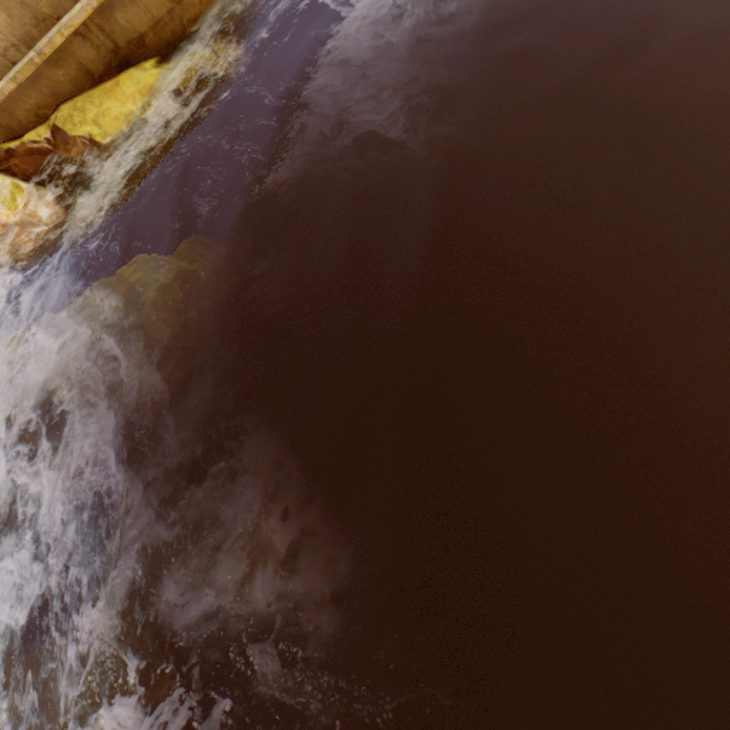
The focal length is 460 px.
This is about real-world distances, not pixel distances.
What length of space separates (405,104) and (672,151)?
2436 millimetres

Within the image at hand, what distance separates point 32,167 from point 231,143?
268 centimetres

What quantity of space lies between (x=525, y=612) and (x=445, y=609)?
0.44 meters

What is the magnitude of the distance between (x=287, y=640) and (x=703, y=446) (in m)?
2.57

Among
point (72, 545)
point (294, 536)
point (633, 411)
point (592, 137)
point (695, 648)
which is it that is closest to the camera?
point (695, 648)

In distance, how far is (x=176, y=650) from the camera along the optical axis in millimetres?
2952

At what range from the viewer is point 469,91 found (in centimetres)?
425

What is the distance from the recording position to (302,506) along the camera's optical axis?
307 cm

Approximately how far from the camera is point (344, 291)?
3.96 meters

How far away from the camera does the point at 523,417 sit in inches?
117

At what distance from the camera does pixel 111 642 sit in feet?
9.93

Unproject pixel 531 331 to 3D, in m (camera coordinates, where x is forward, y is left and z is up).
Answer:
(3.16, -1.11, 0.23)

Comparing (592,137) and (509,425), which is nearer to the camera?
(509,425)

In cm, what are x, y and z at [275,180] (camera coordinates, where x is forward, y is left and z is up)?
(497, 101, 207)

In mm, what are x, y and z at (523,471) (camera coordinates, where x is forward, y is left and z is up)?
(2850, -946, -635)

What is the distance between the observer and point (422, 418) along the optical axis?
3232 mm

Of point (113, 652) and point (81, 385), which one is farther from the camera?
point (81, 385)

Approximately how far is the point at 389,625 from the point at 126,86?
6428 mm

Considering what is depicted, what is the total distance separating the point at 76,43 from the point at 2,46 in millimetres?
766

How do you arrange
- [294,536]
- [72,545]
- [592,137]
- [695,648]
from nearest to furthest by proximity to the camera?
[695,648], [294,536], [592,137], [72,545]

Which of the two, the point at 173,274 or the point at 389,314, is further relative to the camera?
the point at 173,274

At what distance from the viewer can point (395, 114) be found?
4.55 meters

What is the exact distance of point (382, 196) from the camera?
420cm
